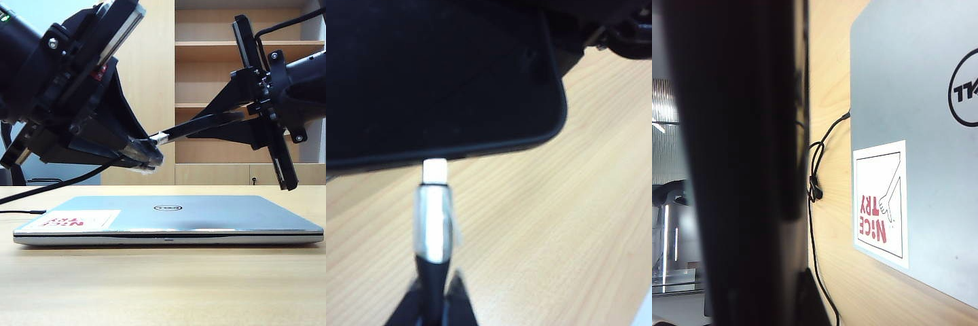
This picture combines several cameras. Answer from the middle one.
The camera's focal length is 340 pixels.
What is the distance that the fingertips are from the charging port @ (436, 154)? 4 cm
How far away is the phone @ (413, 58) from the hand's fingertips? 6 cm
